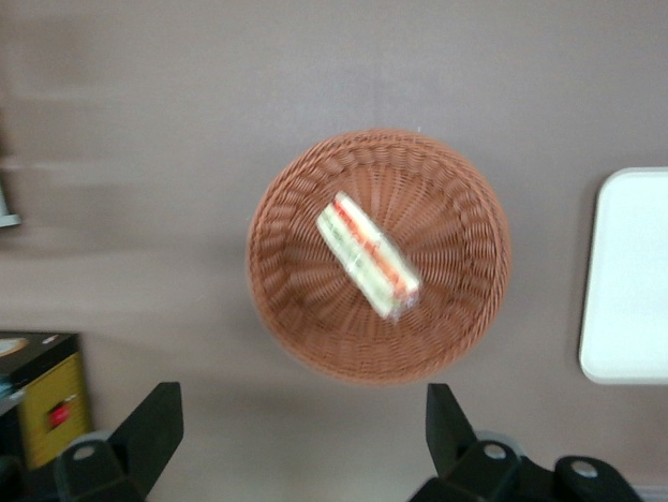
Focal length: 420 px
[request] Distance of the surface at 434,71 from the lens in cm? Round it. Leave out the unit.
[reply] 47
[request] what depth is the surface at 57,320 at
(in cm) Round it. Leave out the unit.
[reply] 55
[request] What's the camera's distance to the surface at 44,75 in cm? Round it. Leave out the unit.
[reply] 49
[request] Straight-line distance, the surface at 57,320 to the surface at 517,383 in cm? Round it. Leave out the unit.
[reply] 62
[request] From the camera, how far is the surface at 517,383 in cm? Round it. Leave out the unit.
[reply] 54
[request] Find out if the surface at 108,71 is farther than 20 cm from the camera
Return a boolean.
[reply] true
[request] What's the distance to the surface at 205,49 from the camera position in cm? Round it. Leave out the unit.
[reply] 48
